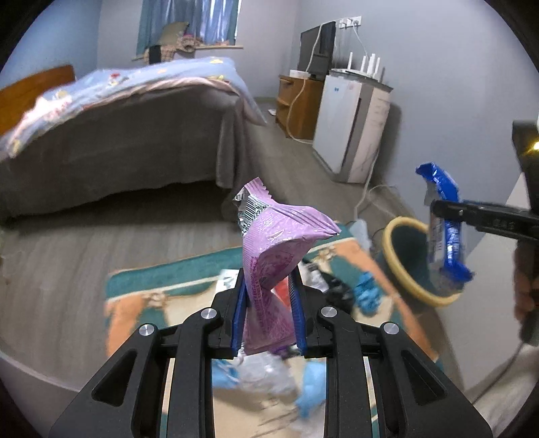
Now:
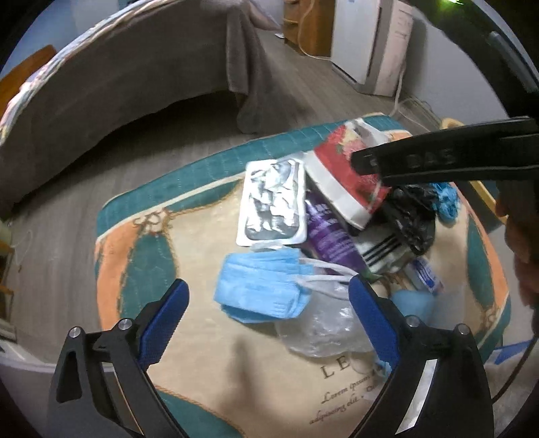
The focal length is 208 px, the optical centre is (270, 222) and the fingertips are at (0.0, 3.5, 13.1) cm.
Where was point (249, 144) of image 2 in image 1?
[225, 252]
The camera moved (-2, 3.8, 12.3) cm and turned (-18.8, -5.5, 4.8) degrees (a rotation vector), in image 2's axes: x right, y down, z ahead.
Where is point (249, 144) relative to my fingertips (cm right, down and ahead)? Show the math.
Match in image 1: (225, 252)
Lens distortion: too large to triangulate
Depth ≈ 25.4 cm
Right of the camera ≈ -2.6 cm
Down from the camera ≈ -10.1 cm
Offset = (right, down, depth) - fingertips = (-2.6, -10.1, 25.4) - (0.0, 3.5, 13.1) = (-2.6, -13.6, 12.3) cm
If I closed now, would that point be between the fingertips? no
